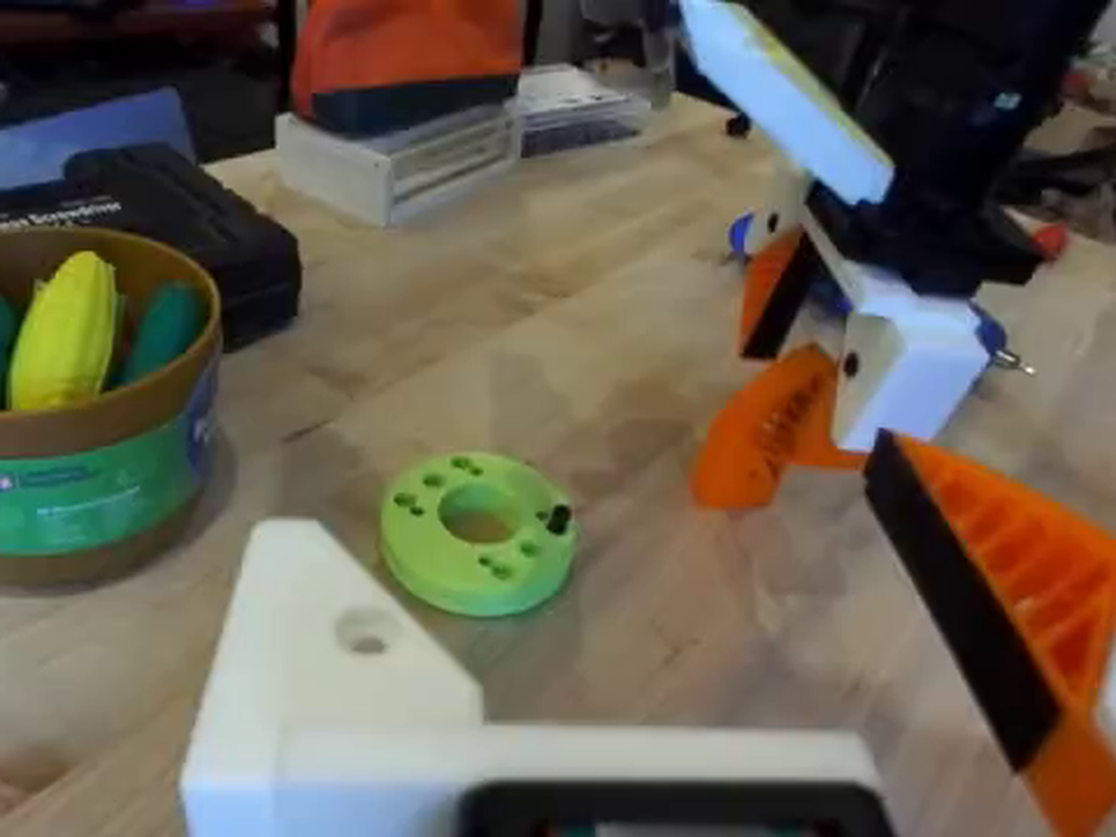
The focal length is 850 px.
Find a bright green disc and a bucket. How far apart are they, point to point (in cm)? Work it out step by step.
Bright green disc: at (475, 514), depth ≈ 39.7 cm
Bucket: at (47, 496), depth ≈ 30.1 cm
Offset in the image plane ≈ 15.3 cm
Depth offset = 39.7 − 30.1 = 9.6 cm
Straight-line distance = √(offset in the image plane² + depth offset²) = √(15.3² + 9.6²) = 18.1 cm
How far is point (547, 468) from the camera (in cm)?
43.9
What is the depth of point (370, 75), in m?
0.614
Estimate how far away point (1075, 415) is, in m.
0.544
